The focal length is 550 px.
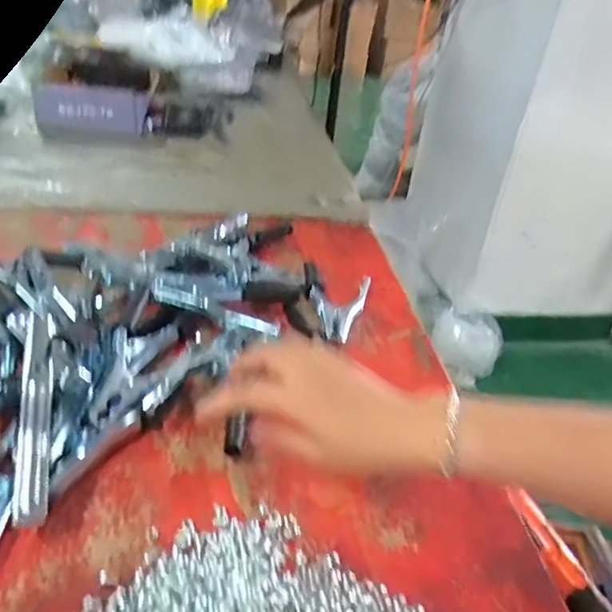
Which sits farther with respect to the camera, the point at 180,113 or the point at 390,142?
the point at 390,142

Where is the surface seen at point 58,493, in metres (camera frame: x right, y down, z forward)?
(-0.176, 0.133, 0.393)

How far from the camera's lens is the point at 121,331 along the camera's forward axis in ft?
1.576

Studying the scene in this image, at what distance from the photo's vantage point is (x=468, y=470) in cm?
35.3

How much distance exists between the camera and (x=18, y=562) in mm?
353

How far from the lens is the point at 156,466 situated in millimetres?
432

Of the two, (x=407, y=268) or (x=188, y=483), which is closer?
(x=188, y=483)

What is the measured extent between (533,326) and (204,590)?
1.925 meters

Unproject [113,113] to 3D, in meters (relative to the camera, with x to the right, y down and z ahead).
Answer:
(-0.359, -0.357, 1.029)

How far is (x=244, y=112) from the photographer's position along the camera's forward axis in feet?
4.129

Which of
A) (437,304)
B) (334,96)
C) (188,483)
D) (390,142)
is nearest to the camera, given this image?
(188,483)

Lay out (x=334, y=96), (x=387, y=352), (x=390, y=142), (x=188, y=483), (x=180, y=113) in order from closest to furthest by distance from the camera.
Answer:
(x=188, y=483) → (x=387, y=352) → (x=180, y=113) → (x=334, y=96) → (x=390, y=142)

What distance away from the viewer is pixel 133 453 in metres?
0.438

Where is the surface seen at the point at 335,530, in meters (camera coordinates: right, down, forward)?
(0.022, 0.164, 0.402)

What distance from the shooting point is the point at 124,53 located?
133.2 centimetres

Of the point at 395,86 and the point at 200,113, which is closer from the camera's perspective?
the point at 200,113

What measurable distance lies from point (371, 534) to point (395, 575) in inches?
1.47

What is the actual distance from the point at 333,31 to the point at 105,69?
1.055 m

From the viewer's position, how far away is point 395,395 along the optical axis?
39.1 centimetres

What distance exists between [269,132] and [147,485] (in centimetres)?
93.1

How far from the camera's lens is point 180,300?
1.796 ft

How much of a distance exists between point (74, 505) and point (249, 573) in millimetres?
138

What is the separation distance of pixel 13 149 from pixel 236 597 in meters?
0.947
